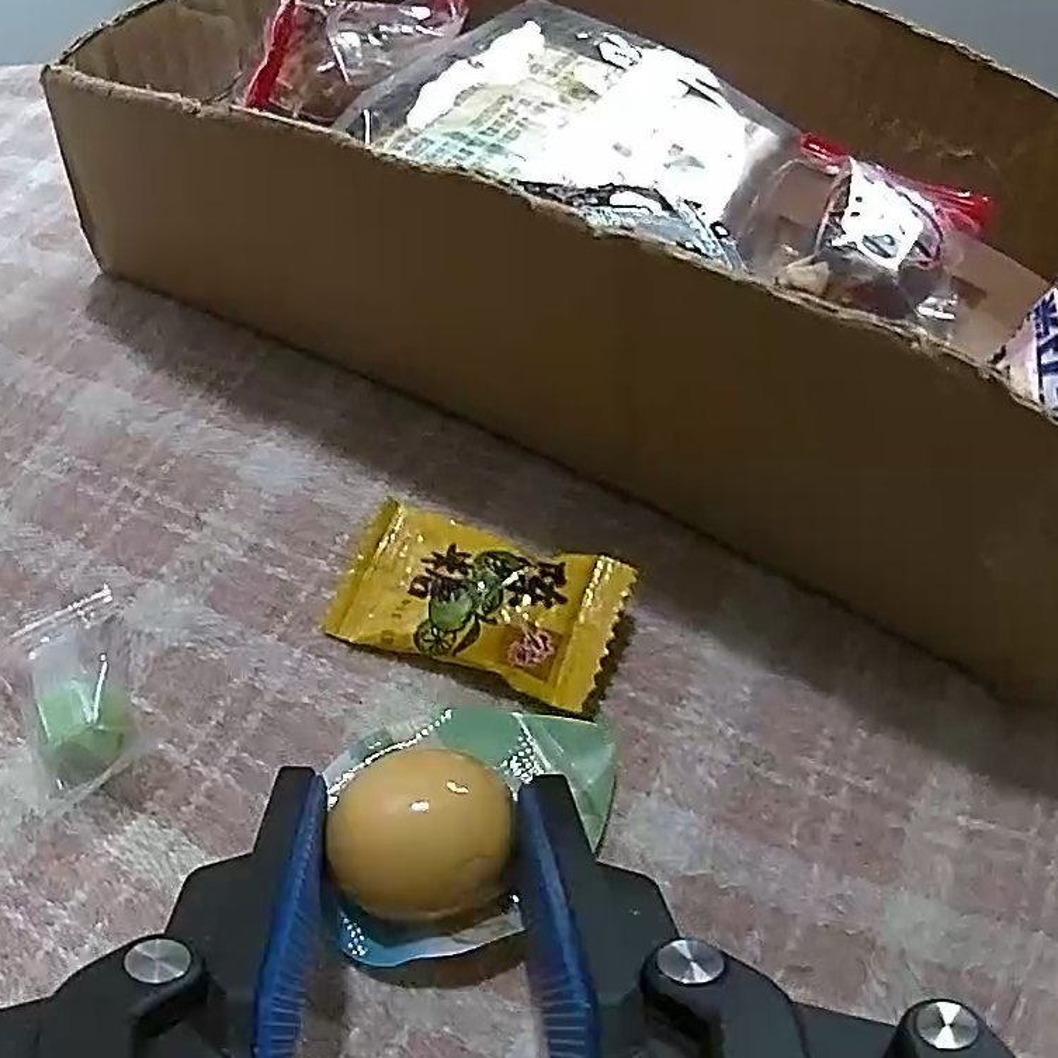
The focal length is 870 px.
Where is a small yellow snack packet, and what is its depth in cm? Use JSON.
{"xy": [433, 586], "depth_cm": 15.0}
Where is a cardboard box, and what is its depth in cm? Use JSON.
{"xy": [824, 440], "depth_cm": 12.3}
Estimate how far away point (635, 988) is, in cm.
7.8
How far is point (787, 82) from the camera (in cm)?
21.9
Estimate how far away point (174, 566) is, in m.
0.162
